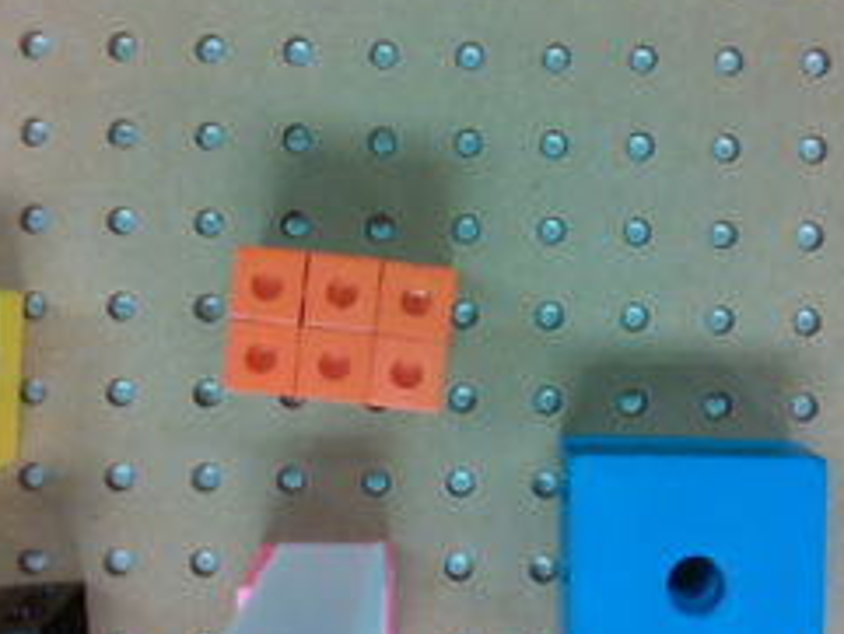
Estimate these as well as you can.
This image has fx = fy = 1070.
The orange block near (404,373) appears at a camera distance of 0.283 meters.
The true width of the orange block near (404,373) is 0.019 meters.
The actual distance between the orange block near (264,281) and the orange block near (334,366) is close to 0.029 meters.
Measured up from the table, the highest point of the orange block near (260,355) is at 0.039 meters.
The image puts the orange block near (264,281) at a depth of 0.282 meters.
